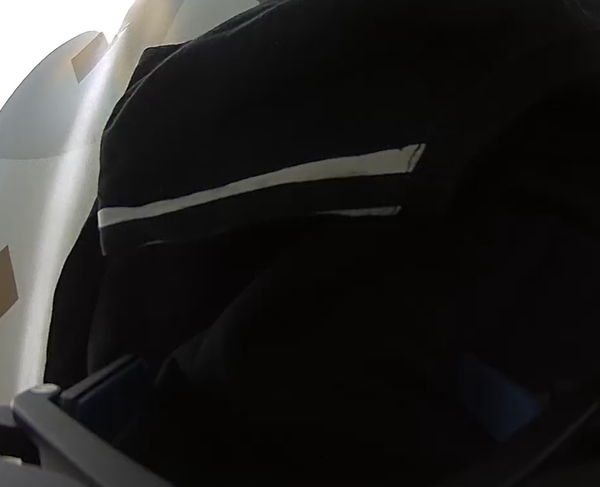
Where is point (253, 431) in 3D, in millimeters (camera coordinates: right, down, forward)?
(-13, 54, 129)

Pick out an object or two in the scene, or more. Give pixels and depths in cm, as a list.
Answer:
- black garment (358, 114): 13.0 cm

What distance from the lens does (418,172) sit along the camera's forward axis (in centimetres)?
12.6

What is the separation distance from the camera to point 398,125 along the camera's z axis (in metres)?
0.128

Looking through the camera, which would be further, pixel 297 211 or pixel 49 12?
pixel 49 12

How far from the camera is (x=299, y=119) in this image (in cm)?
13.5

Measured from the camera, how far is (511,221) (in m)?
0.131

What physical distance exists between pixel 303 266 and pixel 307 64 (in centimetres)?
5.8

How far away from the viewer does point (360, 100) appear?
0.130 meters

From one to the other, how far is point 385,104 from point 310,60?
0.084 feet

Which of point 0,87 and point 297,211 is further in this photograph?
point 0,87

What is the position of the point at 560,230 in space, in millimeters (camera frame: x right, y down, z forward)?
(78, -4, 129)

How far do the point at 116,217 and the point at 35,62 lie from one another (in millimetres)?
220

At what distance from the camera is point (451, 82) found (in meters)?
0.124

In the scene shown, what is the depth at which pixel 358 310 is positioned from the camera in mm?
132

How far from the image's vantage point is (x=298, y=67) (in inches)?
5.25

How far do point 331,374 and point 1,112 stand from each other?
270mm
